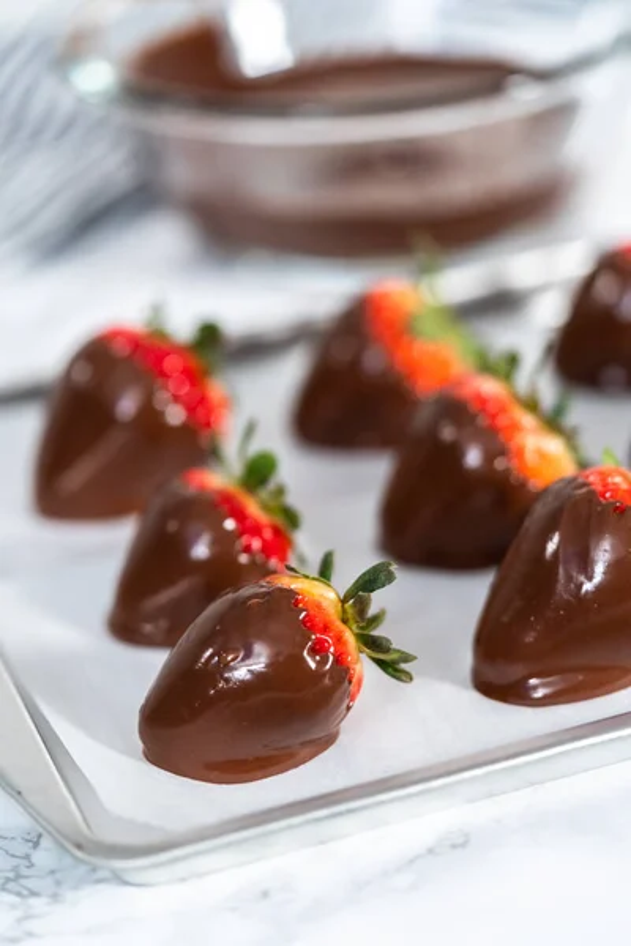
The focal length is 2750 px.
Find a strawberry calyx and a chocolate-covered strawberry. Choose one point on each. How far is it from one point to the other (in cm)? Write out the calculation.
Strawberry calyx: pixel (352, 612), depth ≈ 47.9 cm
Chocolate-covered strawberry: pixel (265, 677), depth ≈ 47.1 cm
Offset in the image plane ≈ 1.8 cm
Depth offset = 47.9 − 47.1 = 0.8 cm
Distance = √(offset in the image plane² + depth offset²) = √(1.8² + 0.8²) = 2.0 cm
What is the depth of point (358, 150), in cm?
71.5
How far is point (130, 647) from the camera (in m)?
0.535
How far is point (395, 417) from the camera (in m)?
0.621
